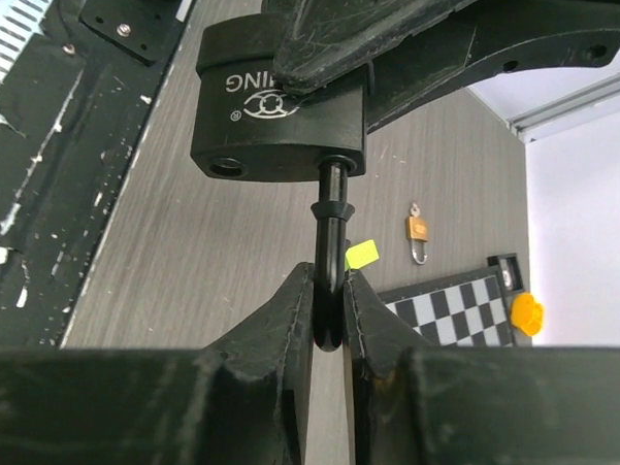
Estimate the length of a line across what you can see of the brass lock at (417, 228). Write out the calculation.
Actual span ≈ 8.3 cm
Edges: (417, 205), (417, 263)
Span in the image = 263 − 205 = 58 px
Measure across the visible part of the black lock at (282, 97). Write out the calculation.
Actual span ≈ 5.1 cm
Edges: (200, 95), (364, 100)
Span in the image = √((364 − 200)² + (100 − 95)²) = 164 px
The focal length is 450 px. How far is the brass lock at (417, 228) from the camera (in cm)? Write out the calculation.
Distance = focal length × actual span ÷ span in the image = 450 × 8.3 ÷ 58 = 64.4 cm
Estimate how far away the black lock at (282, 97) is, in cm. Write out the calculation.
Distance = focal length × actual span ÷ span in the image = 450 × 5.1 ÷ 164 = 14.0 cm
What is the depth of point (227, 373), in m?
0.041
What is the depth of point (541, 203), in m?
0.893
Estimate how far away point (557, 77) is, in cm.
87.7
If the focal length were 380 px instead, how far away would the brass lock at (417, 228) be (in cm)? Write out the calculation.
Distance = focal length × actual span ÷ span in the image = 380 × 8.3 ÷ 58 = 54.4 cm
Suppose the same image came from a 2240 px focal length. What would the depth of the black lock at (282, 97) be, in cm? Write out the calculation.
Distance = focal length × actual span ÷ span in the image = 2240 × 5.1 ÷ 164 = 69.7 cm
